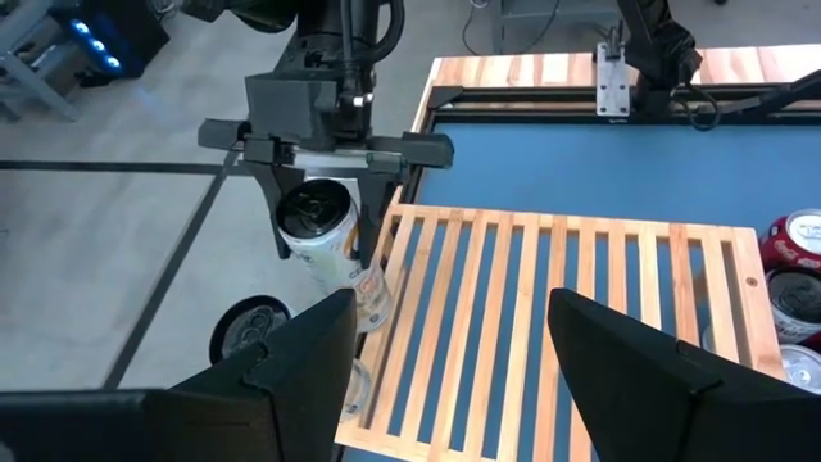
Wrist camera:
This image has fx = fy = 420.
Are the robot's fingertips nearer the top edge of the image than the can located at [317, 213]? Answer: no
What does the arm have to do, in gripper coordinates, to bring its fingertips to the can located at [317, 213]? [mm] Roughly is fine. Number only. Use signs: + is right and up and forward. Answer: (-80, -31, 185)
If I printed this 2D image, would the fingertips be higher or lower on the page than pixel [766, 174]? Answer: lower
